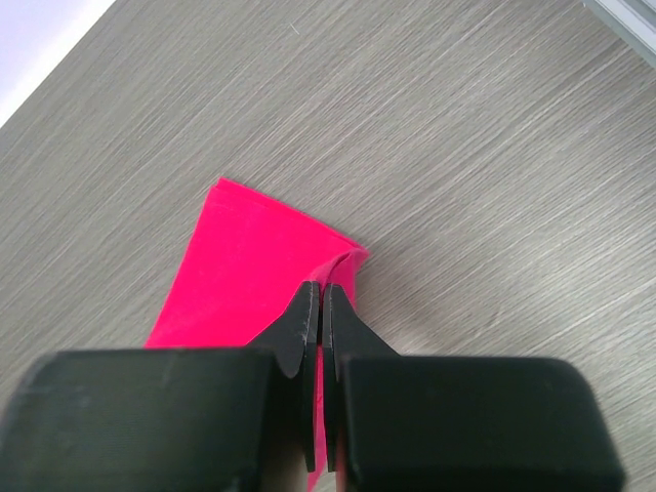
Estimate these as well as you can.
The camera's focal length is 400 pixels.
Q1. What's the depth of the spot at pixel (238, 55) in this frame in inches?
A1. Around 15.5 inches

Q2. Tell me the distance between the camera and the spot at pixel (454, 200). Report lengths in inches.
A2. Around 12.3 inches

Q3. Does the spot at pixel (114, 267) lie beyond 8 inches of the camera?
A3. Yes

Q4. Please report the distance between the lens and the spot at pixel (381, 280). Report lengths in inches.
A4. Around 12.8 inches

